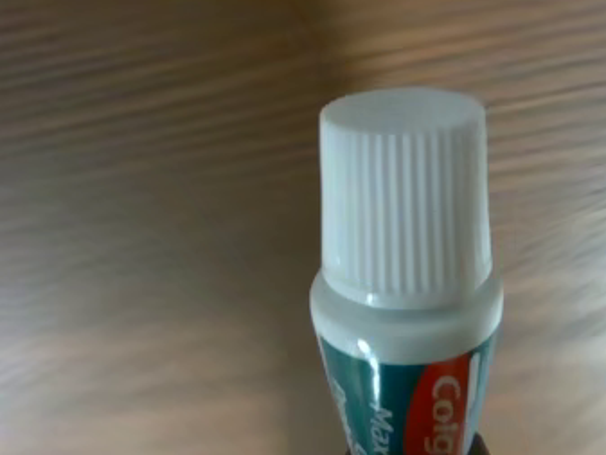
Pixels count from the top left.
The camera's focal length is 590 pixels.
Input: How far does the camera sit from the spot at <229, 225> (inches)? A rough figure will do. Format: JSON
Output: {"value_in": 4}
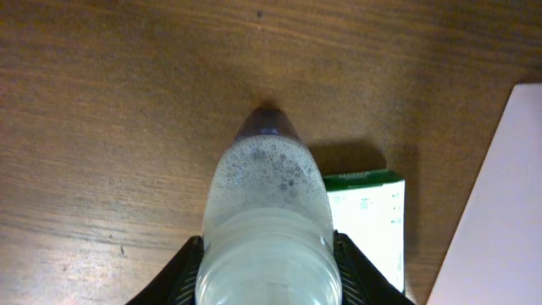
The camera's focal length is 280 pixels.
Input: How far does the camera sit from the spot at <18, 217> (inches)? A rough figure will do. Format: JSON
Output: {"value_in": 8}
